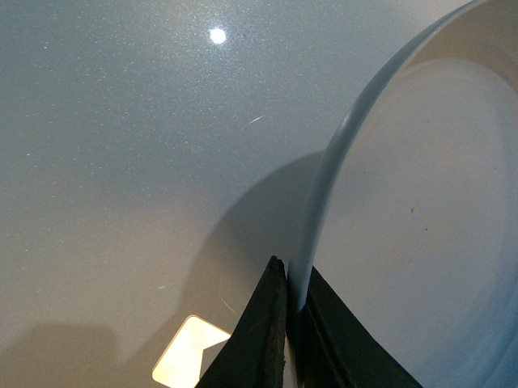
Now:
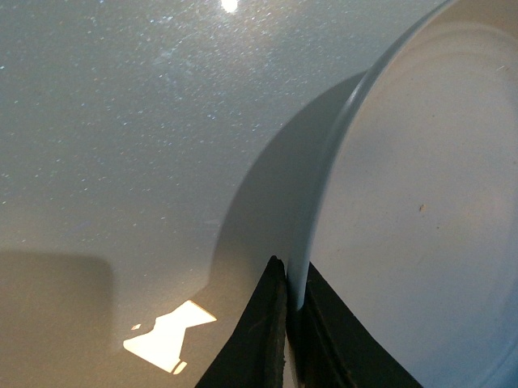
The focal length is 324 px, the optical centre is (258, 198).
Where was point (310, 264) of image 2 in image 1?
on the gripper
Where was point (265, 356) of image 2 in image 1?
on the gripper
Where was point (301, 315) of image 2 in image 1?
on the gripper
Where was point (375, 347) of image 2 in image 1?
on the gripper
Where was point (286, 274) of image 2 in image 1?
on the gripper
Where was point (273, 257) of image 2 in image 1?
on the gripper
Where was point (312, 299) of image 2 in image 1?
on the gripper
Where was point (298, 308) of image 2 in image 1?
on the gripper
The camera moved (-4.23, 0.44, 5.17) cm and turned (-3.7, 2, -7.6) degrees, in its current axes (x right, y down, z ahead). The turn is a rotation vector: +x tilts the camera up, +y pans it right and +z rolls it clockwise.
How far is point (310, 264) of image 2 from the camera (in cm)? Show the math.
Match in image 1: it moves with the camera, so can't triangulate
Depth by eye ~ 9.0 cm
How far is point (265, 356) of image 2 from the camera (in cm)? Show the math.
Match in image 1: it moves with the camera, so can't triangulate
Depth by eye ~ 6.3 cm
